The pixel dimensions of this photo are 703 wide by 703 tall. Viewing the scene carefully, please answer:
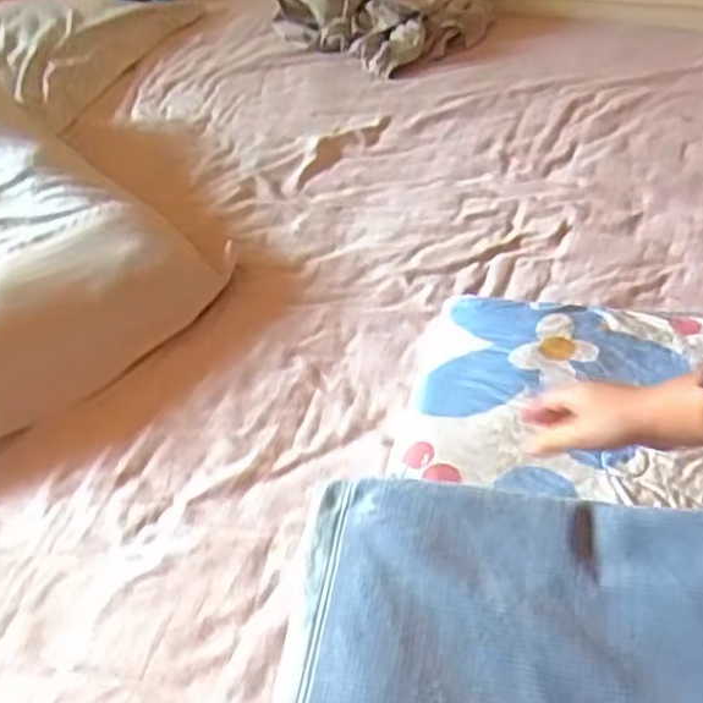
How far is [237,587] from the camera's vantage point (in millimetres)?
789

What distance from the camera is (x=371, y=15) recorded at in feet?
4.833

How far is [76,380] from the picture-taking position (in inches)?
39.64

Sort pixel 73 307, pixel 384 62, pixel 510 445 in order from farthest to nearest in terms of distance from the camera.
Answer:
pixel 384 62 > pixel 73 307 > pixel 510 445

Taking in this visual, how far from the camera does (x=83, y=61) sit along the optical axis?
153.9cm

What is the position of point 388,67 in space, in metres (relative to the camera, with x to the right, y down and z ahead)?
(0.070, -0.498, 1.433)

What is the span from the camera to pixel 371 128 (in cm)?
132.5

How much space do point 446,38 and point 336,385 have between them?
31.87 inches

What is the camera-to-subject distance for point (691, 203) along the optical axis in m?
1.111

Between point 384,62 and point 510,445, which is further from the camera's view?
point 384,62

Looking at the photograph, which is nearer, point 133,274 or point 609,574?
point 609,574

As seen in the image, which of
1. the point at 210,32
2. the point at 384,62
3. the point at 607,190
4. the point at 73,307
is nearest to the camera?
the point at 73,307

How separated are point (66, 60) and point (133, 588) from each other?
1074mm

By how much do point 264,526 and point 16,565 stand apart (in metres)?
0.256

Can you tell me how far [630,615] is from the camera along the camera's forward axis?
602 mm

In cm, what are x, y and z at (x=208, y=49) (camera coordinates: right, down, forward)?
(-25.8, -55.7, 153.8)

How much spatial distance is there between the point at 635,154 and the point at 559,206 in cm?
16.3

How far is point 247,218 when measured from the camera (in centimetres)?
119.9

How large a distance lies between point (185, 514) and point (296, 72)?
87.9 cm

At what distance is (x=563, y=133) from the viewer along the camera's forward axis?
1233mm

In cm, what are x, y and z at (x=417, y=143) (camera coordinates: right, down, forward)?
(11.0, -33.0, 128.7)

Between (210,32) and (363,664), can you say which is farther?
(210,32)

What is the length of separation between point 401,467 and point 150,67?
1.037 metres
